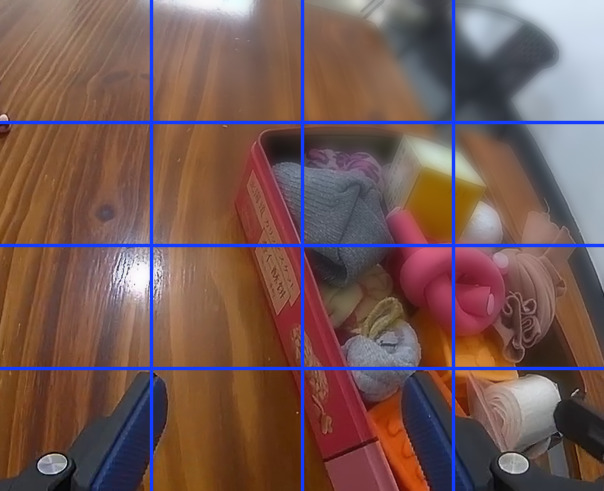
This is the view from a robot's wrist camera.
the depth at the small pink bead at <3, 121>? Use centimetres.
26.8
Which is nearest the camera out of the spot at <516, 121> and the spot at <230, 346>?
spot at <230, 346>
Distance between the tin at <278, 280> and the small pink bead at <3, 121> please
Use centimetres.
25.6
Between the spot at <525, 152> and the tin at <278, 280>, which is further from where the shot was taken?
spot at <525, 152>
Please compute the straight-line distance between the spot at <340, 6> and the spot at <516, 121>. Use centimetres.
153.4
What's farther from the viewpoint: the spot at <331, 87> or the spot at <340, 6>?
spot at <340, 6>
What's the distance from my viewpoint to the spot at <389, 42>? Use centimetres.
251.0
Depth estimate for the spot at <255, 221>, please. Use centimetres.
26.9
